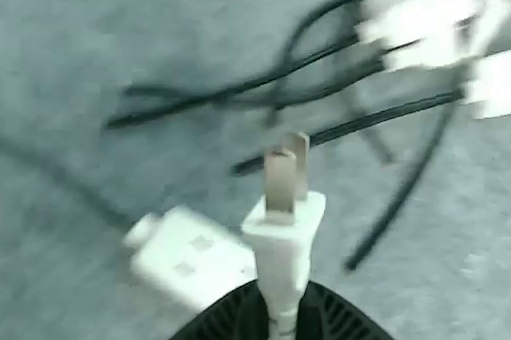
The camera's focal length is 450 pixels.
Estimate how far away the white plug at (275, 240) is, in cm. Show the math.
Physical span ≈ 1.4 cm
Edge pixels: (242, 234), (311, 248)
Apparent span = √((311 - 242)² + (248 - 234)²) = 70 px
Distance from the camera = focal length × physical span / apparent span = 450 × 1.4 / 70 = 9.0 cm
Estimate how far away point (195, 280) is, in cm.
17.0
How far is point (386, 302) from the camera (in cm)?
20.8
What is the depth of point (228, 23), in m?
0.214
